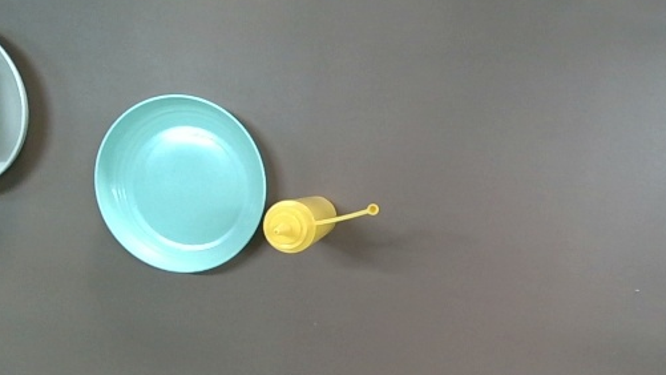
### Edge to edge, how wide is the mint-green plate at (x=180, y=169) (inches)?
7.8

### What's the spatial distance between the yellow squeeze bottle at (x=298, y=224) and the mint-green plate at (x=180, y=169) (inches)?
9.0

